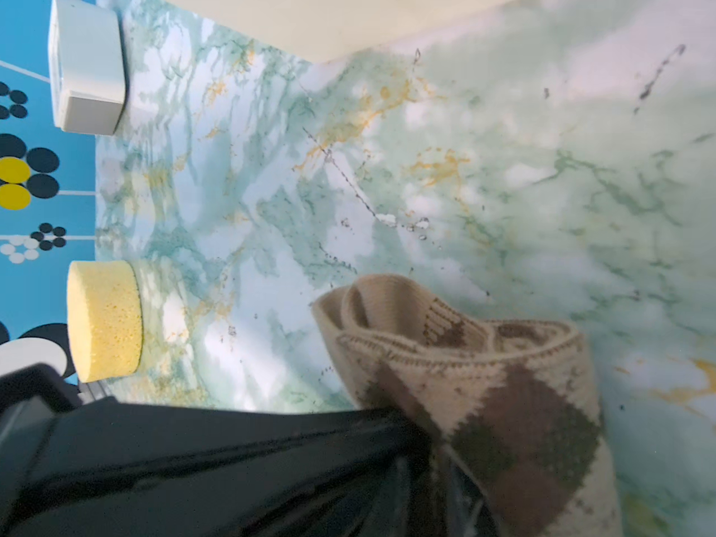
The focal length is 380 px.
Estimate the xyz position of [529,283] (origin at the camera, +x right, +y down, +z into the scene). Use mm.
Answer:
(48, 4, 97)

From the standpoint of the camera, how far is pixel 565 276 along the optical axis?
0.293ft

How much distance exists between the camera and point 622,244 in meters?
0.079

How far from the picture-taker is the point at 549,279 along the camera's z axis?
0.093 m

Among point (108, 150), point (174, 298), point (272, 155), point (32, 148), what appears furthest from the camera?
point (32, 148)

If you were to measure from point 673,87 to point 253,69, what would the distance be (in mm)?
193

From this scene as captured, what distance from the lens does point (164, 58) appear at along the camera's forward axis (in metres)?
0.307

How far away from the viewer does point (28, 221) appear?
54.4cm

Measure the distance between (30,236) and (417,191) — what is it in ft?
1.949

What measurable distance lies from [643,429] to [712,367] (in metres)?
0.020

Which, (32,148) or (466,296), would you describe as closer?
(466,296)

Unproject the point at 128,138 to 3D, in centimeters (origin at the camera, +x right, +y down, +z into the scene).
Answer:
(-20.4, -11.3, 38.6)

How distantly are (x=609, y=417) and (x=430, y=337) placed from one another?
4.8 centimetres

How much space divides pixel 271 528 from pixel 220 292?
183 millimetres

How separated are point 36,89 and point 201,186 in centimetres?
40.0

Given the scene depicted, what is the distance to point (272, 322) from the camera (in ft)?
0.665

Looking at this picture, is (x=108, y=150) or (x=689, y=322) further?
(x=108, y=150)

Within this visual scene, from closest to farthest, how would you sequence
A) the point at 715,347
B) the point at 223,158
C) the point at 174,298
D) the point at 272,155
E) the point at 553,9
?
1. the point at 715,347
2. the point at 553,9
3. the point at 272,155
4. the point at 223,158
5. the point at 174,298

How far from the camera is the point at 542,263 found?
9.4cm

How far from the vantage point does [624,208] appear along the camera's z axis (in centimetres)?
7.8

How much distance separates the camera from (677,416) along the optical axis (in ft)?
0.236

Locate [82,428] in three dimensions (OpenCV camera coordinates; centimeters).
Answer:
(-5.7, 3.2, 9.2)

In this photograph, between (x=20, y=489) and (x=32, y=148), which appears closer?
(x=20, y=489)
